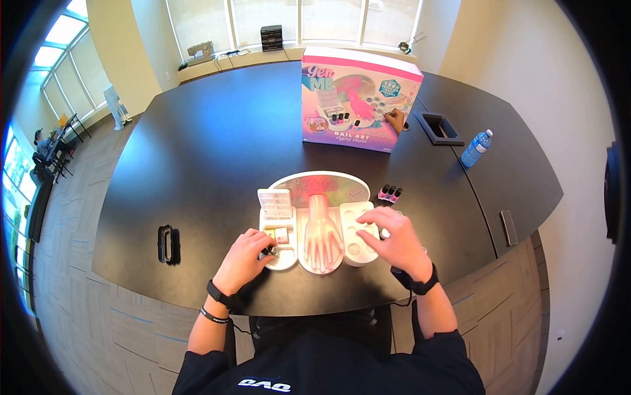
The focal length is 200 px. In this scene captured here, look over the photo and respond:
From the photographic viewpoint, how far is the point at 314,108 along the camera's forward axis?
542mm

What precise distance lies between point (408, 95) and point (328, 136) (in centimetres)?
28.6

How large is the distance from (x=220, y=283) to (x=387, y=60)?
62.7 cm

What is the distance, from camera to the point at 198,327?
0.981 feet

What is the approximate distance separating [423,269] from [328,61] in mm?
488

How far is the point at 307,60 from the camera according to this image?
41.2 centimetres

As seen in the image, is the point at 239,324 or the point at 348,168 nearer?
the point at 348,168

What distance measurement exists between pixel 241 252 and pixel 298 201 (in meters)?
0.243

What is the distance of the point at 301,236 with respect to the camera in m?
0.487

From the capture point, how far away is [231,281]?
33.0cm

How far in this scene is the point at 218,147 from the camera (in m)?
0.641

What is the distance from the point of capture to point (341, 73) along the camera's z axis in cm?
43.2

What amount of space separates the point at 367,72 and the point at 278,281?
553 millimetres

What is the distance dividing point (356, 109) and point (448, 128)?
601mm

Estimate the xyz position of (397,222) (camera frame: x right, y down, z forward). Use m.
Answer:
(0.137, 0.047, 0.305)

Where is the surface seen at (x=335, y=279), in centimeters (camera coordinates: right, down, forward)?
(5.7, 21.2, 45.9)

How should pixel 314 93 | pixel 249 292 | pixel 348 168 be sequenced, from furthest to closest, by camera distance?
pixel 348 168, pixel 314 93, pixel 249 292

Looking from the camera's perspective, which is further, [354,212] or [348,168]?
[348,168]

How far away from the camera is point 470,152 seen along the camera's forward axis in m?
0.611

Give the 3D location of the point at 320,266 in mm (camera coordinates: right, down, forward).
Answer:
(17, 158, 412)

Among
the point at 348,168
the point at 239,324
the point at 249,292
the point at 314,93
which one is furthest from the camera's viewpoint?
the point at 239,324

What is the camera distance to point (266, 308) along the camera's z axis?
16.35 inches
